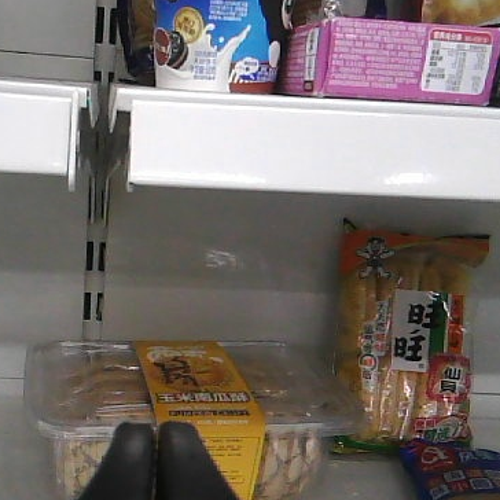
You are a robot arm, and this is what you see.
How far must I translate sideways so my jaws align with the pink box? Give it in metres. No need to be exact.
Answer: 0.08 metres right
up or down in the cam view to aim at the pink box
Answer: Up
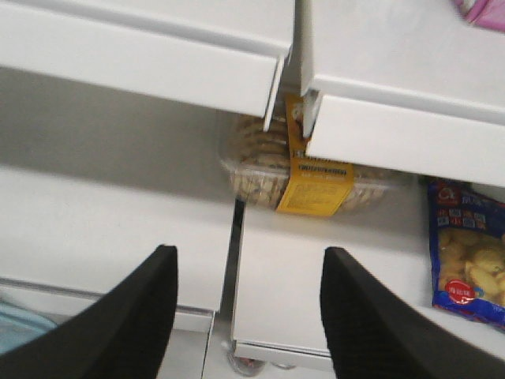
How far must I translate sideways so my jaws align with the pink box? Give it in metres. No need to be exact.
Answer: 0.14 metres right
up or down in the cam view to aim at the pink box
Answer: Up
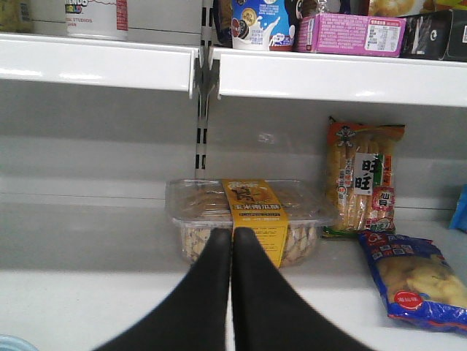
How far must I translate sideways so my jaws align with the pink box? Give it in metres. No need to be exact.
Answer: 0.09 metres right
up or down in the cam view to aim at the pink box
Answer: Up
